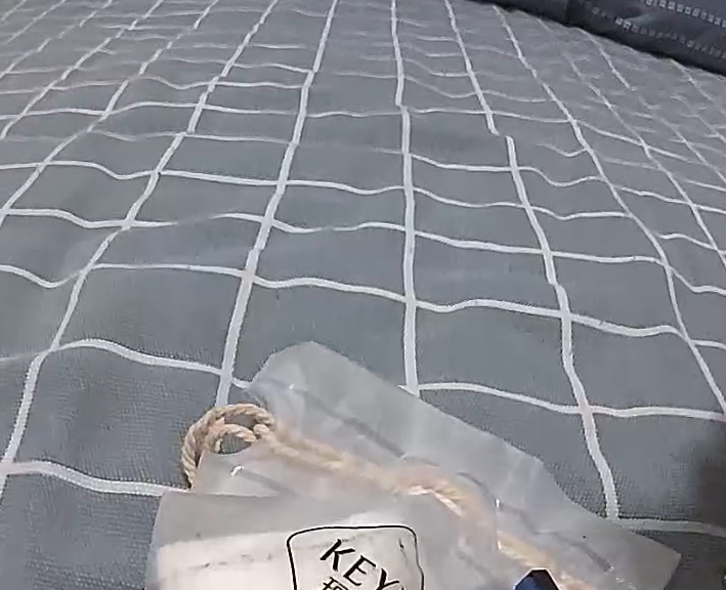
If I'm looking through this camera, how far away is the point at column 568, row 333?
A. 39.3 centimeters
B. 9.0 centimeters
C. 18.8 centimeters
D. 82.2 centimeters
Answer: C. 18.8 centimeters
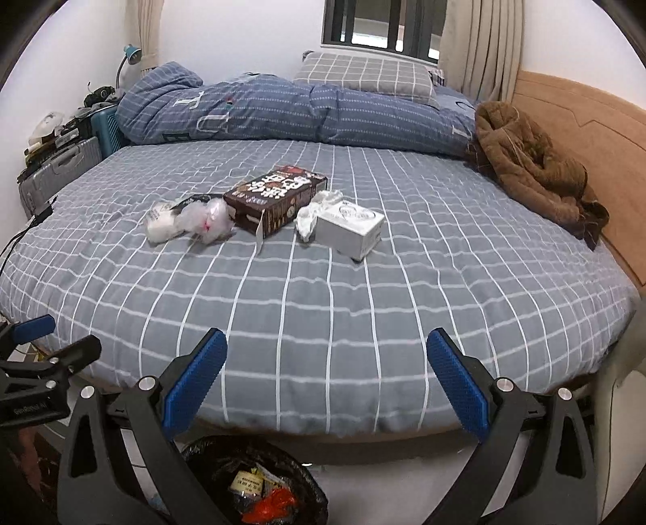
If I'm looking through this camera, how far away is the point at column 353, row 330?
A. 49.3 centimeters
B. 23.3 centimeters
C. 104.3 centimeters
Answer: B. 23.3 centimeters
